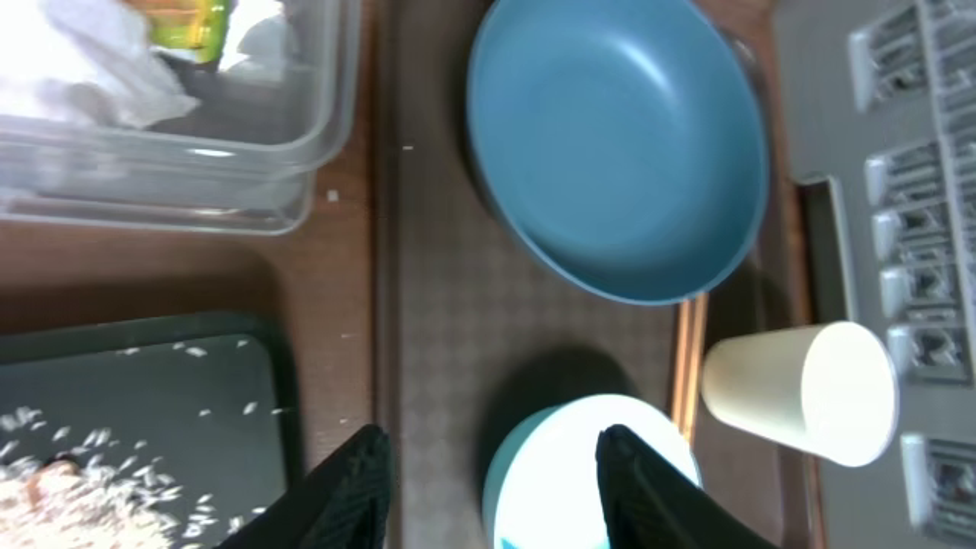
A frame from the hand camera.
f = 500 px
lateral correction for the white tissue: left
the white tissue vertical offset from gripper line, end-effector frame: 5.8cm up
the white tissue forward separation from the gripper tips along the tool axis: 12.7cm
